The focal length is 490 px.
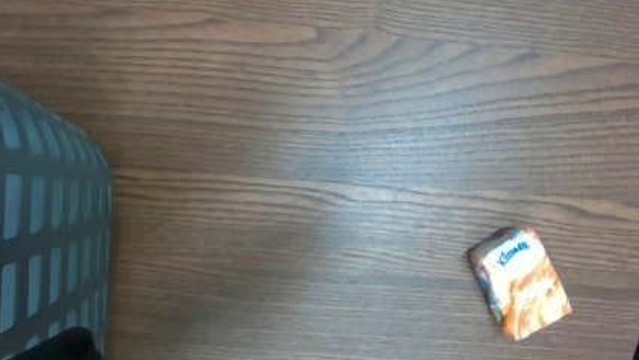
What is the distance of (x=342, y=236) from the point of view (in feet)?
1.290

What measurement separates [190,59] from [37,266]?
0.214 meters

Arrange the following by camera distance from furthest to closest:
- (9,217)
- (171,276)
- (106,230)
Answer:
(171,276) → (106,230) → (9,217)

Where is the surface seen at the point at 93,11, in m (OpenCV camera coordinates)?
(-0.175, -0.131, 0.388)

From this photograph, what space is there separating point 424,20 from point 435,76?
0.047m

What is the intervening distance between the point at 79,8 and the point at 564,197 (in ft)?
1.370

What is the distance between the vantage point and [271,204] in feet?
1.283

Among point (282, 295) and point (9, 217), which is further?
point (282, 295)

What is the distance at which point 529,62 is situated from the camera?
0.403 m

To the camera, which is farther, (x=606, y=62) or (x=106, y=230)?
(x=606, y=62)

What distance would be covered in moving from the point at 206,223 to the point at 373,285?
141 millimetres

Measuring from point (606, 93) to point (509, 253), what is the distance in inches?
6.56

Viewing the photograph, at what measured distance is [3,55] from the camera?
38.4cm

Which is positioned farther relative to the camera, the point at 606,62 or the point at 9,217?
the point at 606,62

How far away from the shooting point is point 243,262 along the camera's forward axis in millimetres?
389

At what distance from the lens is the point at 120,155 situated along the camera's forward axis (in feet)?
1.268

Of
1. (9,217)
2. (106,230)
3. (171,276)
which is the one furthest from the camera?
(171,276)

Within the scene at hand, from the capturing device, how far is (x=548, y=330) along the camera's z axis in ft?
1.312

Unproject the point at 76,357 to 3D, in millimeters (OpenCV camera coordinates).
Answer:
(-43, 31, 88)

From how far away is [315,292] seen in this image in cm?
39.2

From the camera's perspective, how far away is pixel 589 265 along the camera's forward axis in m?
0.402

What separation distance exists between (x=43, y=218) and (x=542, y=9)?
0.394 metres

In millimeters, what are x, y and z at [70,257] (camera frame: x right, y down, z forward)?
(-134, 42, 269)
